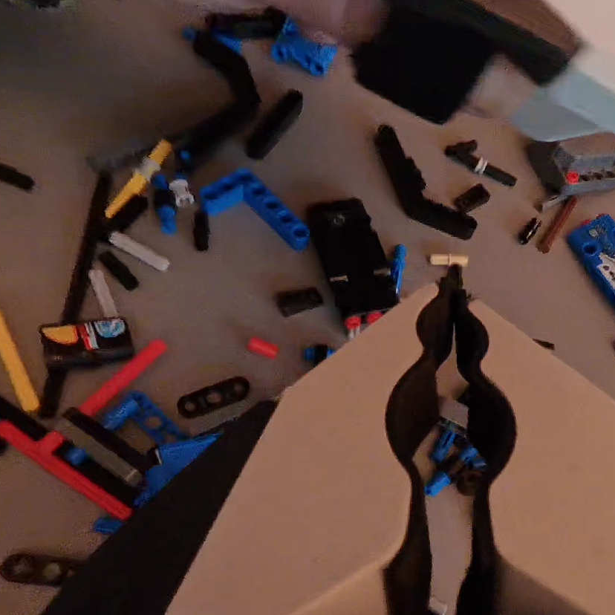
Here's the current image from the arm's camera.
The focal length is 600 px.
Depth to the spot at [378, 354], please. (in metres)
Approx. 0.107 metres.
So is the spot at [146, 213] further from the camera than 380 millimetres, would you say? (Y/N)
N.
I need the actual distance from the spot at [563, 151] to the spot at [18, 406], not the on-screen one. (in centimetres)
Approx. 23.4 centimetres.
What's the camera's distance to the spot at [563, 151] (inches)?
Approx. 10.3 inches.
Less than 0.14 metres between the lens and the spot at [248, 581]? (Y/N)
Y.
